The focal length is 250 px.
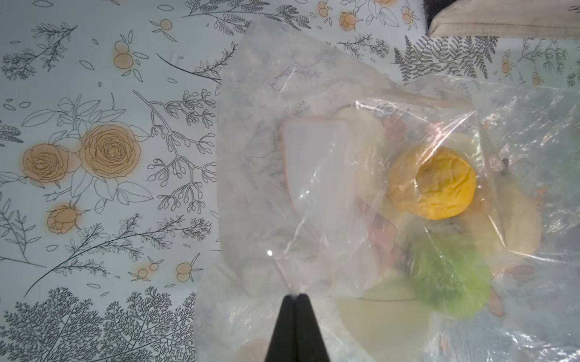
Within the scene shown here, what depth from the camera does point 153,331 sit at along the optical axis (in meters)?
0.211

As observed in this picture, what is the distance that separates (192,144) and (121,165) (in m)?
0.055

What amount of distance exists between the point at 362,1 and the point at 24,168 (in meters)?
0.317

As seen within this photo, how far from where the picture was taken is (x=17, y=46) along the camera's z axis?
0.559 ft

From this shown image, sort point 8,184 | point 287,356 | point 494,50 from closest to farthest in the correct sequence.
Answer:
point 287,356, point 8,184, point 494,50

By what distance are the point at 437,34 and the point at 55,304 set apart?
1.388 ft

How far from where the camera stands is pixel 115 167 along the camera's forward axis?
19.4 centimetres

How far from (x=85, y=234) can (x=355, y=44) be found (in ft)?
0.928

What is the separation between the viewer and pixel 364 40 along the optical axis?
246 millimetres

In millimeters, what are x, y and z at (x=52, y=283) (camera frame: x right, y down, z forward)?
(-176, 71, 189)

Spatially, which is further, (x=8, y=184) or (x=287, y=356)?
(x=8, y=184)

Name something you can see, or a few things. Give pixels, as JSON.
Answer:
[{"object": "crinkled zip-top bag", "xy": [564, 291]}]

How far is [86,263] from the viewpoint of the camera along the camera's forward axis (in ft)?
0.636

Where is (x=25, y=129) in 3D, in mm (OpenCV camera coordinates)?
(-189, -35, 176)

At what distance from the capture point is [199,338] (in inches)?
8.72

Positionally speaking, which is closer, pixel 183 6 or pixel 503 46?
pixel 183 6

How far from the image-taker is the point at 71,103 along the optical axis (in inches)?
7.17

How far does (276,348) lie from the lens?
0.071 metres
